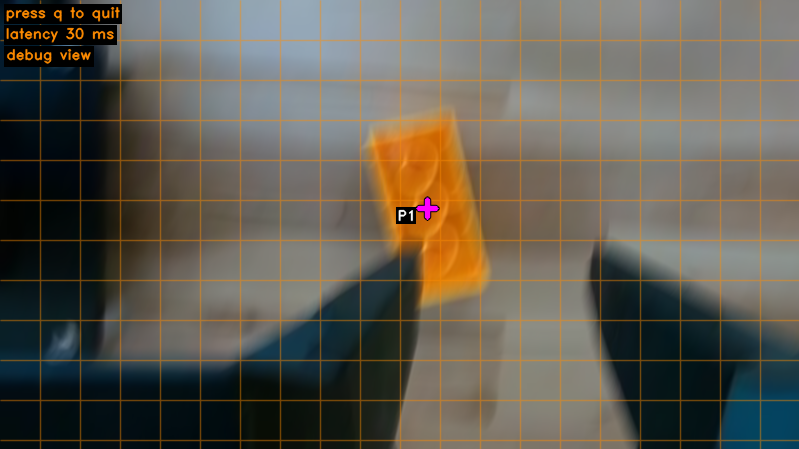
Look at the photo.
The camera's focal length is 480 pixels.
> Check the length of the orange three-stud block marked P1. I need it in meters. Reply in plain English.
It's 0.064 m long.
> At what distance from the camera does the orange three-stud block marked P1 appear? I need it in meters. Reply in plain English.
Estimated at 0.171 m.
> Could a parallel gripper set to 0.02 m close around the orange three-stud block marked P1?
no
